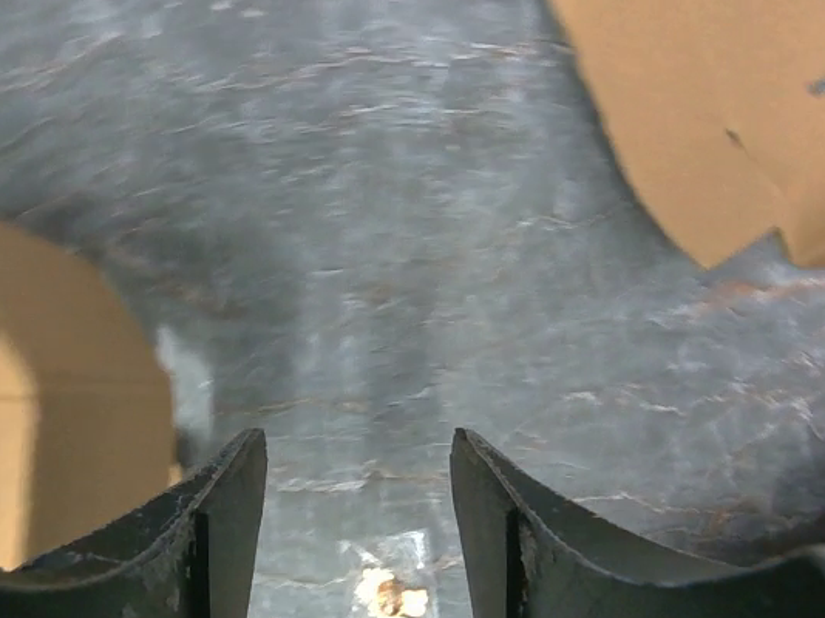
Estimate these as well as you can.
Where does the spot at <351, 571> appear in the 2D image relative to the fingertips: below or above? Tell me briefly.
The spot at <351, 571> appears below the fingertips in the 2D image.
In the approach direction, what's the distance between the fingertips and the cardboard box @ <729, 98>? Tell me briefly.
12.9 centimeters more.
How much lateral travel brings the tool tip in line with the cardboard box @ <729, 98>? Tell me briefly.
Roughly 13.5 centimeters to the right.
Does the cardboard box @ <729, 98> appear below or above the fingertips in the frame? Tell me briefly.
The cardboard box @ <729, 98> appears above the fingertips in the frame.
